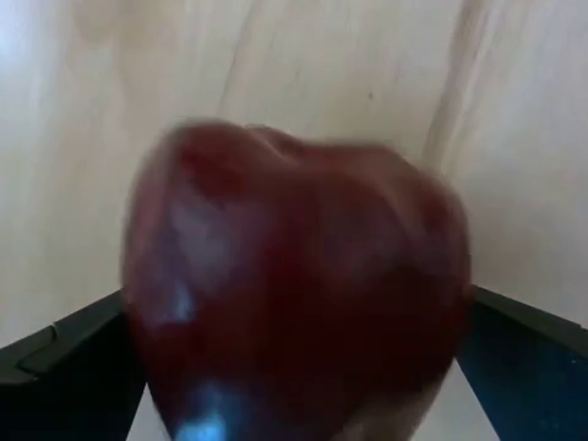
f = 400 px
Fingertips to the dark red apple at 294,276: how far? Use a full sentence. Right now, the dark red apple at 294,276 is 0.046 m from the gripper tips.
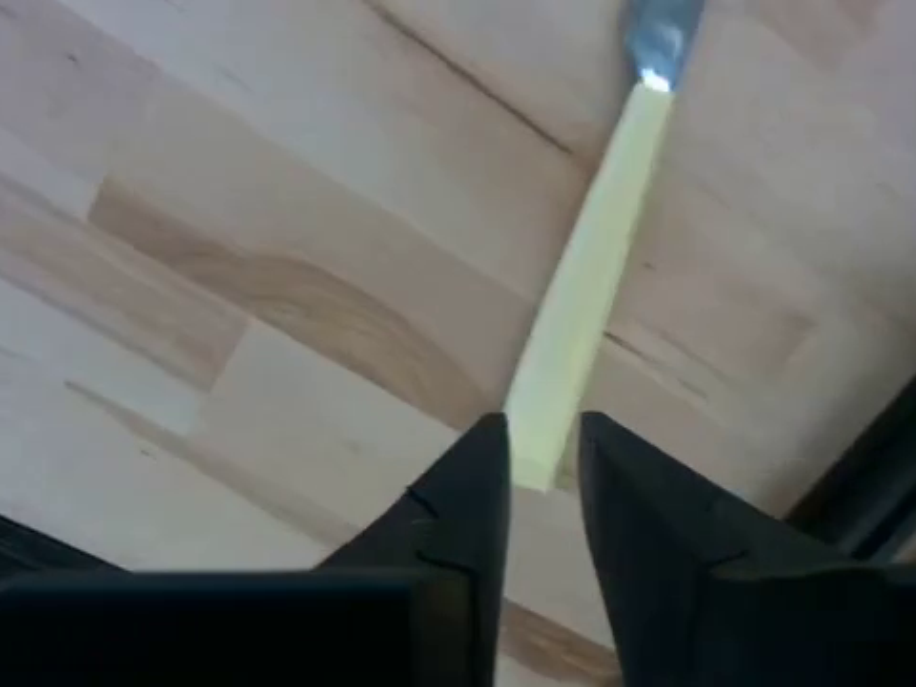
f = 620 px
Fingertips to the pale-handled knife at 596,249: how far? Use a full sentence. Right now, the pale-handled knife at 596,249 is 0.067 m from the gripper tips.
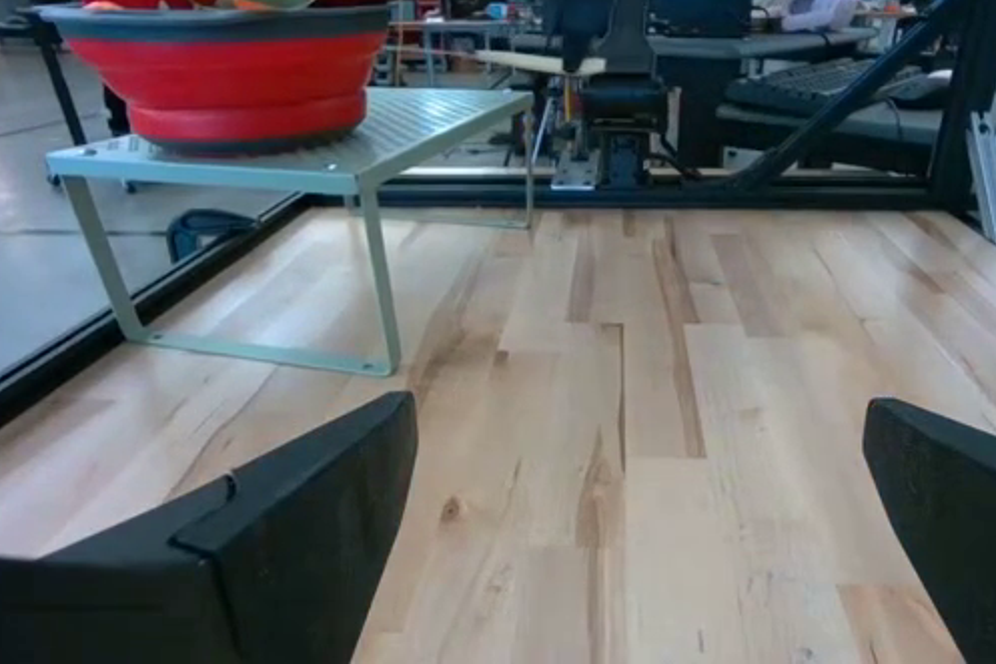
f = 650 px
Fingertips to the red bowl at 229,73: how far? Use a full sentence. Right now, the red bowl at 229,73 is 0.391 m from the gripper tips.
